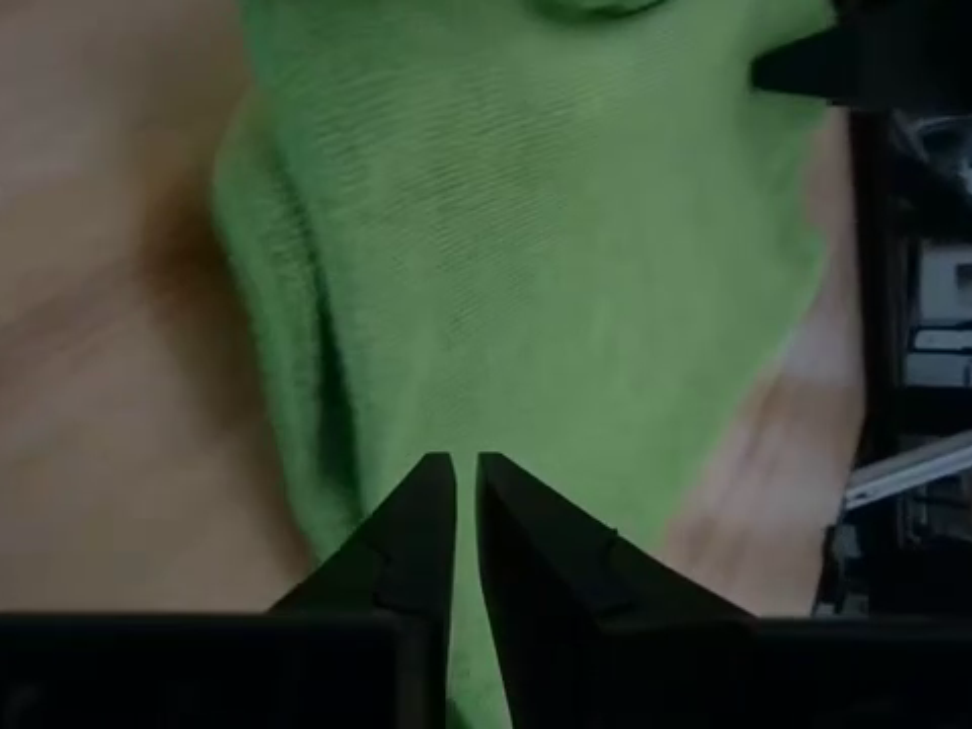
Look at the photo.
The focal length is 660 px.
Question: How far ahead of the fingertips, along the gripper's axis, is the green towel seen at column 523, row 244? In cm, please. Format: JSON
Answer: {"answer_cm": 6.4}

Question: To aim the TCP right at the green towel seen at column 523, row 244, is that up or down in the image? Format: JSON
Answer: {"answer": "up"}

Question: To get my fingers lined up with the green towel seen at column 523, row 244, which way and how far do I move sideways? In cm, please. Format: JSON Count right as positive.
Answer: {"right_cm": 1.7}

